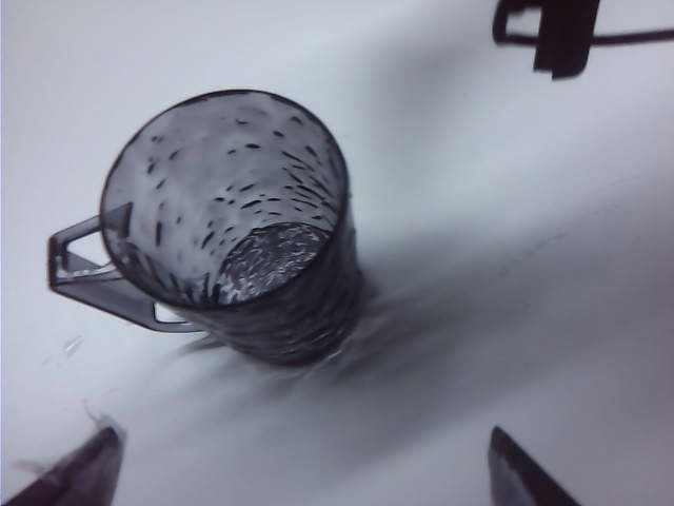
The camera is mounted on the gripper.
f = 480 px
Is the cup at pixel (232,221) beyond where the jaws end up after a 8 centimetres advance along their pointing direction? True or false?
true

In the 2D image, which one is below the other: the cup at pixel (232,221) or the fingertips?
the fingertips

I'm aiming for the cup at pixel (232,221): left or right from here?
left

